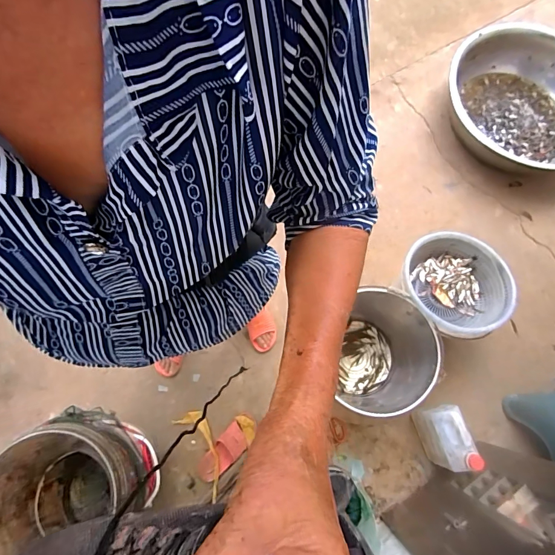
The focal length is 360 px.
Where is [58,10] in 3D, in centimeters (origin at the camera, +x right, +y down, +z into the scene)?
(-7.7, -9.4, 12.7)

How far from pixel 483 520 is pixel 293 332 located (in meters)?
0.952

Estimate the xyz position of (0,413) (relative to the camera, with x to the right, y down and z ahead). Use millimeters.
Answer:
(-837, 410, 1090)

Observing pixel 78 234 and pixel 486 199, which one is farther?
pixel 486 199

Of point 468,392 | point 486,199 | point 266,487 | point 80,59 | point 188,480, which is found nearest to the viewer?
point 80,59

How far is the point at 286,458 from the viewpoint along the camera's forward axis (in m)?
0.174

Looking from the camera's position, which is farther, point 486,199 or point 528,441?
point 486,199

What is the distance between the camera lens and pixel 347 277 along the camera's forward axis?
0.278m

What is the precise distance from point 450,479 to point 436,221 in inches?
32.87

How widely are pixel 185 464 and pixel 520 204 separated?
1.460 meters

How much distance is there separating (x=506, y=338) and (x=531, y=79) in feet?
3.291

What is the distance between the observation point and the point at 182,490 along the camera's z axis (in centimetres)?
105.6

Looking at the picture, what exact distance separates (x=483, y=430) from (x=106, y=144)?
1353 mm

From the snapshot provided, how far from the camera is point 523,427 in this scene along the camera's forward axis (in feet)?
3.589

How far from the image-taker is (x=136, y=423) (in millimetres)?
1099

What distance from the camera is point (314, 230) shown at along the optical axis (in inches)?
11.67

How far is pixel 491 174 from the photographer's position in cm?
137.4

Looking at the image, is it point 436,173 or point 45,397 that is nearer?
point 45,397

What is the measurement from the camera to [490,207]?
53.14 inches

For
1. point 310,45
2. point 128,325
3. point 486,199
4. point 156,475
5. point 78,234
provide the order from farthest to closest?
point 486,199, point 156,475, point 128,325, point 78,234, point 310,45

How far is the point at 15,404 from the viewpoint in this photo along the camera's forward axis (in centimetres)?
111.1

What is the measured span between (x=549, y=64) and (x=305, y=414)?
1.751 m

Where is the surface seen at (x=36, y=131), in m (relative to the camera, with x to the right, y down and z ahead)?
(-0.105, -0.064, 0.158)
